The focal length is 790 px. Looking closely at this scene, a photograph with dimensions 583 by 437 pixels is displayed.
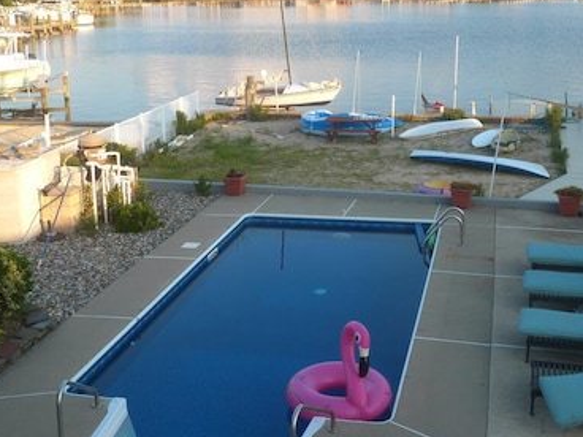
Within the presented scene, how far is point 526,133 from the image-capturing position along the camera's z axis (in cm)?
2176

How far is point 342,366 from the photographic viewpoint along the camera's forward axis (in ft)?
26.0

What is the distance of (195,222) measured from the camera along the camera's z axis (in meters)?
12.9

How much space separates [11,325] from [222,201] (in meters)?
5.78

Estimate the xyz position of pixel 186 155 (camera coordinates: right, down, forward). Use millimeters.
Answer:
(-2504, -1493, 18701)

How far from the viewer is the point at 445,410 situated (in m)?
6.94

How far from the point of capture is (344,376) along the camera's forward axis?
7909mm

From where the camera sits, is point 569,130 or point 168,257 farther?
point 569,130

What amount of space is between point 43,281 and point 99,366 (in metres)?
2.59

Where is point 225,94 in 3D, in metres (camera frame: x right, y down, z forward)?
(-2.81, -5.32, 33.45)

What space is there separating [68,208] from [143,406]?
16.7ft

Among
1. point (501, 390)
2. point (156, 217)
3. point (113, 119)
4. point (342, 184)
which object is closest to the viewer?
point (501, 390)

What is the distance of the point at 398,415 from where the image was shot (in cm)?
689

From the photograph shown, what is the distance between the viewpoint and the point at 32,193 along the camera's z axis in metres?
11.9

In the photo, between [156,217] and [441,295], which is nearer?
[441,295]

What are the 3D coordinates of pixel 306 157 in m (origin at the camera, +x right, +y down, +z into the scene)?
(0.36, -1.46, 18.80)

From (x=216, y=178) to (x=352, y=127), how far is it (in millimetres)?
6117

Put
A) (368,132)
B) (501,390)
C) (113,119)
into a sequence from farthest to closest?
1. (113,119)
2. (368,132)
3. (501,390)

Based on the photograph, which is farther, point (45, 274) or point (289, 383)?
point (45, 274)

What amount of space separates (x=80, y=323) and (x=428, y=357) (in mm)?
3896

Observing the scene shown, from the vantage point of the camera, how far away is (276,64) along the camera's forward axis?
5520cm

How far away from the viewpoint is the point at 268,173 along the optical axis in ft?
56.0

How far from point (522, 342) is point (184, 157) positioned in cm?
1171
